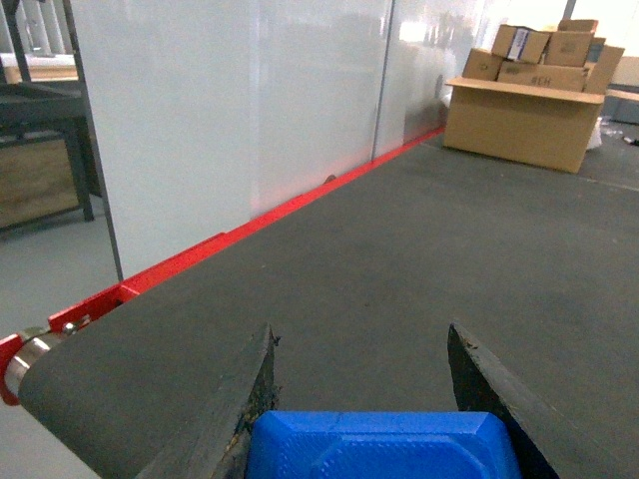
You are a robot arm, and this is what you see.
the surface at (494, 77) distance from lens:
141 cm
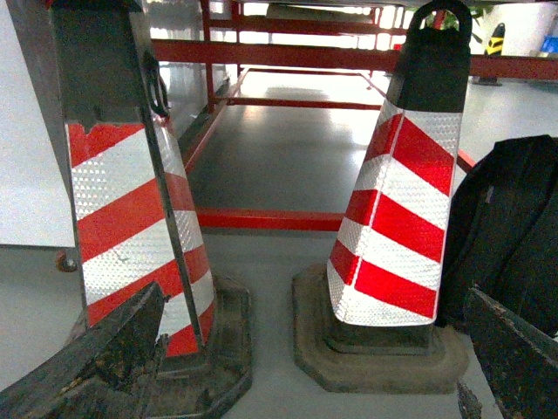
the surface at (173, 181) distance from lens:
51 cm
